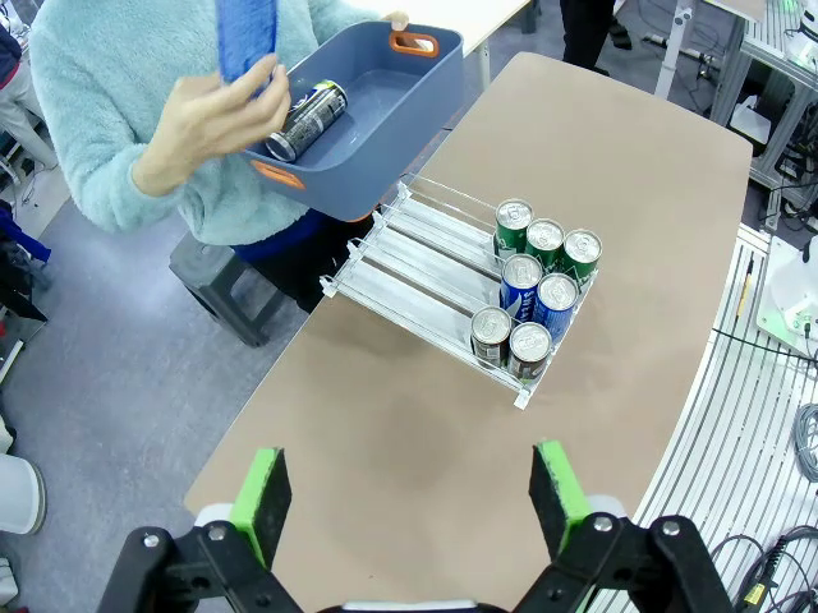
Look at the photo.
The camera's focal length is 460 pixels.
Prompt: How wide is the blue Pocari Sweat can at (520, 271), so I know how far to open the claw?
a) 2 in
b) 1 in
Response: a

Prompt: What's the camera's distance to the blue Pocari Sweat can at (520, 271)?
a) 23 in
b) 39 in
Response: a

